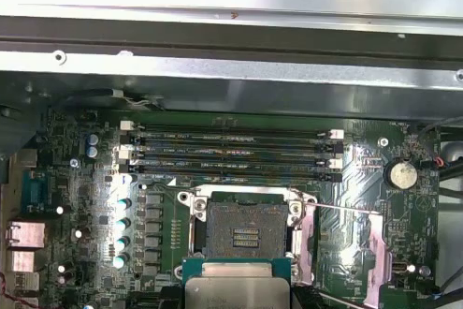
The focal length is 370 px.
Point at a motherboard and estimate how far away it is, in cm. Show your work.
Location: (132, 193)
Edge pixels: (13, 223), (436, 231)
Apparent size = sqrt((436 - 13)**2 + (231 - 223)**2) = 423 px
Physical size ~ 30.3 cm
Distance from the camera = focal length * physical size / apparent size = 370 * 30.3 / 423 = 26.5 cm
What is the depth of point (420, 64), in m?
0.13
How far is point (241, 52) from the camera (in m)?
0.13
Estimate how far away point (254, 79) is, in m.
0.13
